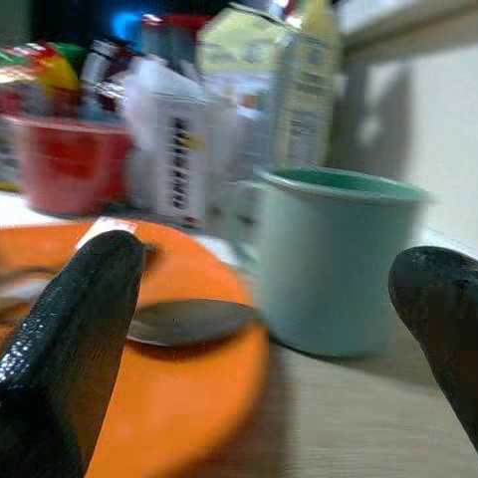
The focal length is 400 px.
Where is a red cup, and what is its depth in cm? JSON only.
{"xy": [72, 159], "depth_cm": 36.1}
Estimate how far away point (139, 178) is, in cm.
38.7
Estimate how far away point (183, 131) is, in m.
0.34
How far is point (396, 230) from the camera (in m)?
0.17
